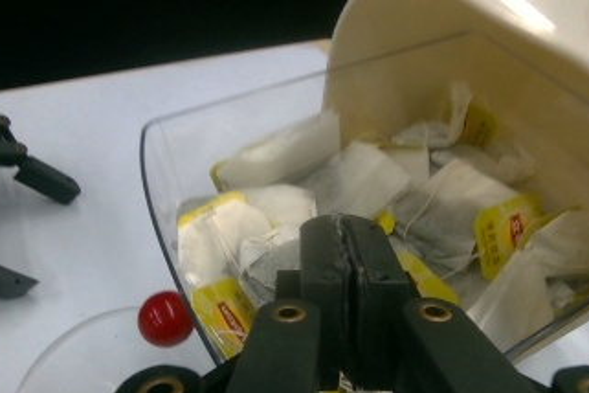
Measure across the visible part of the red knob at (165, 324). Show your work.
True size ~ 1.7 cm
Edge pixels: (151, 295), (175, 344)
Size in pixels = sqrt((175 - 151)**2 + (344 - 295)**2) = 55 px
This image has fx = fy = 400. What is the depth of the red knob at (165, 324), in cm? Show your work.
Distance = focal length * true size / size in pixels = 400 * 1.7 / 55 = 12.4 cm
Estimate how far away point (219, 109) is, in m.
0.407
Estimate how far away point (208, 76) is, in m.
0.443
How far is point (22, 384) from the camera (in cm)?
22.1
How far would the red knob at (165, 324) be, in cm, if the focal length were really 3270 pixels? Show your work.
Distance = focal length * true size / size in pixels = 3270 * 1.7 / 55 = 101.1 cm
